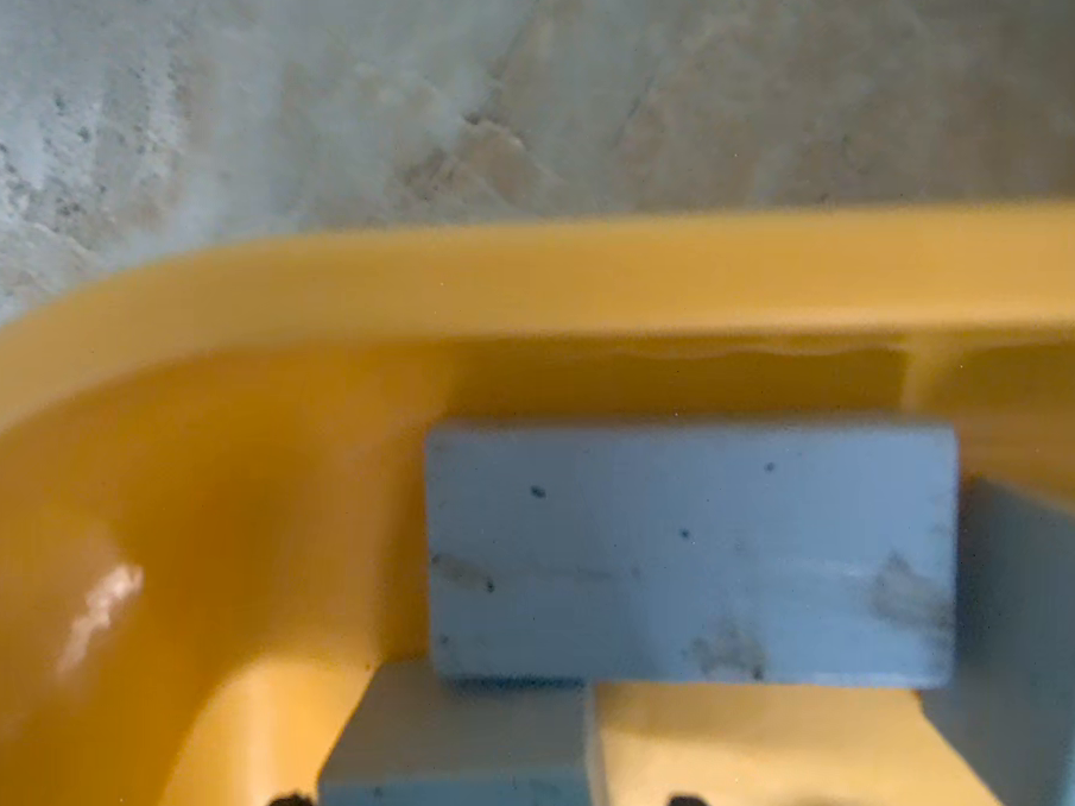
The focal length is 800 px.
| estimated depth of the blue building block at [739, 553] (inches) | 3.6 |
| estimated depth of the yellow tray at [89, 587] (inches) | 3.3 |
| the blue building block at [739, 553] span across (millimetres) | 28 |
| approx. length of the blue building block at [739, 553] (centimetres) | 6.0 |
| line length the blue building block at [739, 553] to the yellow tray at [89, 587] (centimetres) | 7.1 |
